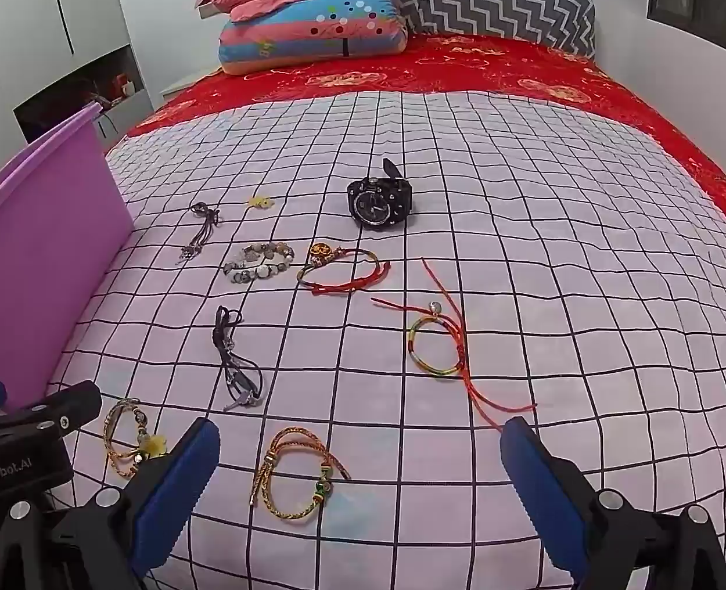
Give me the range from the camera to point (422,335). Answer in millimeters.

269 mm

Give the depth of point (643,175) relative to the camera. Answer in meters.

0.438 m

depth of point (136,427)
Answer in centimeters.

23.3 cm

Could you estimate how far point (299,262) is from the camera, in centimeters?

34.1 cm

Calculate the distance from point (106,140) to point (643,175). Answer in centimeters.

247.3 cm

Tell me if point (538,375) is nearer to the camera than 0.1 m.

no

